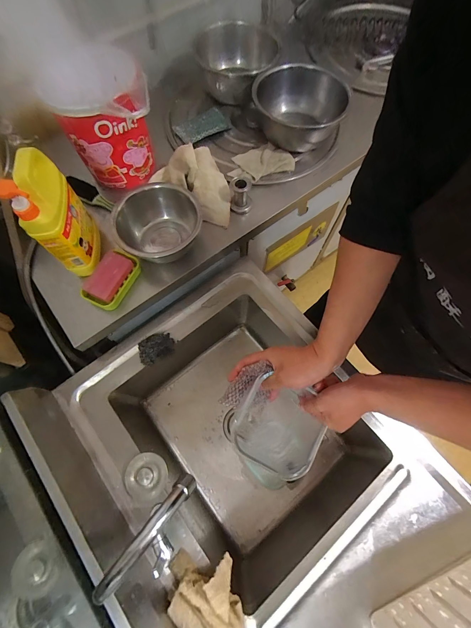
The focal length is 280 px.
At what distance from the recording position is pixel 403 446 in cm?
59.5

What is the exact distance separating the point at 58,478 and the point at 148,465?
155 millimetres

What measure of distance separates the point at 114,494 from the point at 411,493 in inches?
23.11

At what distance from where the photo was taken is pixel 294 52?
91.5cm

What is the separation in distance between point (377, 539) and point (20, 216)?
849 millimetres

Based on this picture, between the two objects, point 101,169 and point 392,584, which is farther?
point 101,169

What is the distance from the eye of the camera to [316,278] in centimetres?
153.0

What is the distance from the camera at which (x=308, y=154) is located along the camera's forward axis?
2.509ft

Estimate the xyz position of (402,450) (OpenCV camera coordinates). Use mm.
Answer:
(350, 286, 592)

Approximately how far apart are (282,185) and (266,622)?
92.1 cm

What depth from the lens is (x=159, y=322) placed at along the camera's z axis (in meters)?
0.711

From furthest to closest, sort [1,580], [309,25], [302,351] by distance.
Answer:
[309,25], [1,580], [302,351]

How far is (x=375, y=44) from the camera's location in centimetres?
89.9

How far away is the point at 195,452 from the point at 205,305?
430 mm

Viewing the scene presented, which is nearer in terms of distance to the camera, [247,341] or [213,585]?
[213,585]

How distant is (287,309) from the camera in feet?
2.399

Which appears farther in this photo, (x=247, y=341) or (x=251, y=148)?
(x=247, y=341)

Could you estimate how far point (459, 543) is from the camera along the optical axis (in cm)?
54.6

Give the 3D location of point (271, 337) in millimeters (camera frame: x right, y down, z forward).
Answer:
(123, 79, 954)

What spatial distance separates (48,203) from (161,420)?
625 millimetres

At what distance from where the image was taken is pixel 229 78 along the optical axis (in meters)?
0.736

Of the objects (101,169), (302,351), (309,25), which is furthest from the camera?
(309,25)

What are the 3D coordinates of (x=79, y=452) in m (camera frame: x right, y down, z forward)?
(-0.313, 0.278, 0.568)
